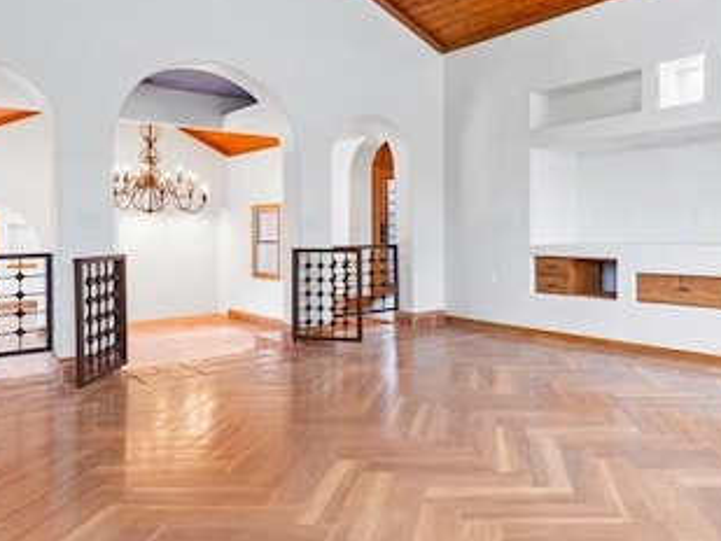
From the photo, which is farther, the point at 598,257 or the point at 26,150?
the point at 26,150

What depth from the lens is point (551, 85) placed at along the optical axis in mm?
5906

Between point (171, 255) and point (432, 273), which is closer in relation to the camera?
point (432, 273)

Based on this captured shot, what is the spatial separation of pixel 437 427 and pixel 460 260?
3719 millimetres

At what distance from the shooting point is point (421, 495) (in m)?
2.71

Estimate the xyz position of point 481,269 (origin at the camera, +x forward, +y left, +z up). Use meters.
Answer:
(6.83, -1.33, 0.02)

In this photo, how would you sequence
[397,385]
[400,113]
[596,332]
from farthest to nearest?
[400,113]
[596,332]
[397,385]

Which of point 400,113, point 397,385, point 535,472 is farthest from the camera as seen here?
point 400,113

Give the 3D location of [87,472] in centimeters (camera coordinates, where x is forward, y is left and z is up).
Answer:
(328, 116, -88)

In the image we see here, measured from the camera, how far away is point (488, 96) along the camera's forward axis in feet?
21.6

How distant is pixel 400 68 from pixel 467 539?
5.47 meters

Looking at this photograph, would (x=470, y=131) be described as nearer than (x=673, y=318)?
No

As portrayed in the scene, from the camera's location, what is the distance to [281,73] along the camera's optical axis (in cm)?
604

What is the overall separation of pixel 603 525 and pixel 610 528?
1.2 inches

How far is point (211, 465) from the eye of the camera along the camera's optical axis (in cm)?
323

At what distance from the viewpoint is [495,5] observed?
5.96m

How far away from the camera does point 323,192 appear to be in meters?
6.31

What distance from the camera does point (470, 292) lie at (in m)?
7.00

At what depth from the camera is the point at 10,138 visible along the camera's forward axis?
1014cm

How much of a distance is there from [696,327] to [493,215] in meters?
2.49

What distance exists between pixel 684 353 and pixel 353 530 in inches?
140

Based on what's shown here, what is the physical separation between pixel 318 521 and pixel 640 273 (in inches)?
150

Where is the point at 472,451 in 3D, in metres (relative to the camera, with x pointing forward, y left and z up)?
(3.16, -0.56, -0.87)
